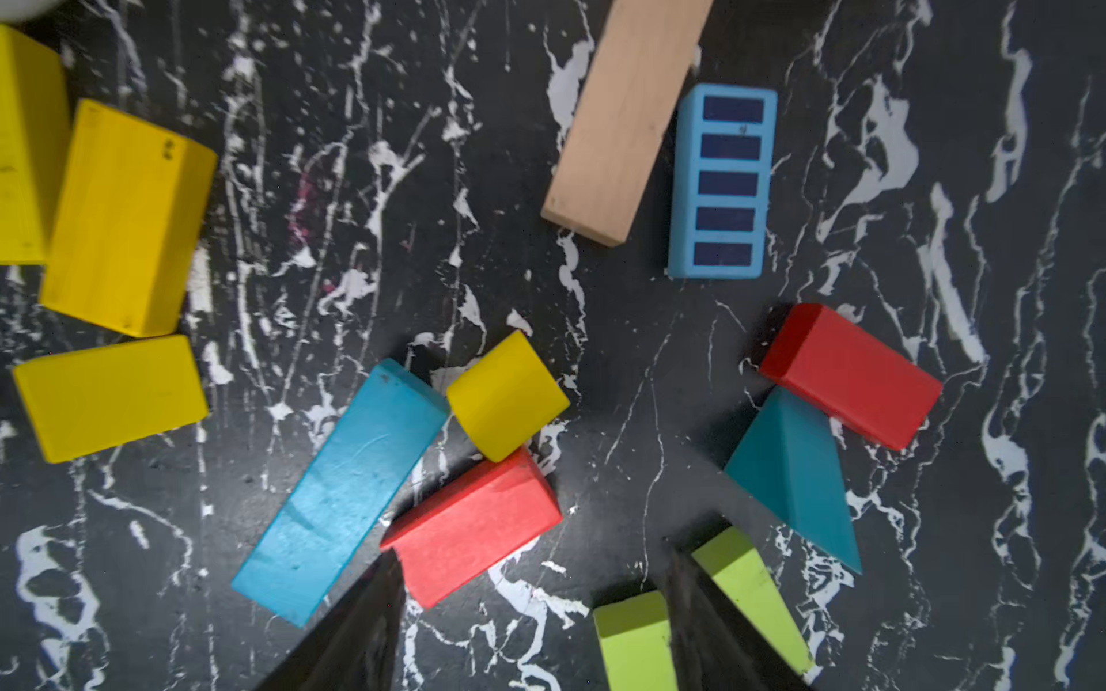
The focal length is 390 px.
Q: If the camera image is displayed rotated a half-turn, which side, left or right, would the short yellow block near [136, 188] be on relative to the small blue block near [389, 425]?
A: Right.
Q: Suppose someone exchanges the positions of the small rounded yellow wooden block near [504, 397] and the short yellow block near [136, 188]; where would the short yellow block near [136, 188] sit relative to the small rounded yellow wooden block near [504, 397] in the photo, right or left?
A: Right.
Q: If a banner gradually covered the image from the top down, which of the short yellow block near [136, 188] or the small blue block near [389, 425] would be hidden first?
A: The short yellow block.
